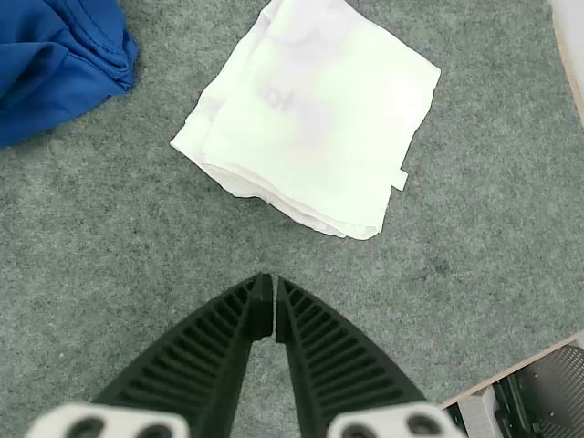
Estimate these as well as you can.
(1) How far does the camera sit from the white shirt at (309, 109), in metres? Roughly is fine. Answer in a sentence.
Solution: The distance from the camera to the white shirt at (309, 109) is 0.29 m.
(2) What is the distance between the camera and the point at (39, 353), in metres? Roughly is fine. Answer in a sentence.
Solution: In camera coordinates, the point at (39, 353) has a depth of 0.25 m.
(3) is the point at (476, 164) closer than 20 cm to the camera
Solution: No
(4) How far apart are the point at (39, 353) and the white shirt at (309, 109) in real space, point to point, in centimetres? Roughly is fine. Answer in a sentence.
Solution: The vector from the point at (39, 353) to the white shirt at (309, 109) has a length of 24 cm.
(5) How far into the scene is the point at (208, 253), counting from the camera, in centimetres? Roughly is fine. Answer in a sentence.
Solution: The camera sees the point at (208, 253) at a depth of 29 cm.
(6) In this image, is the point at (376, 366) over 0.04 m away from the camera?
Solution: Yes
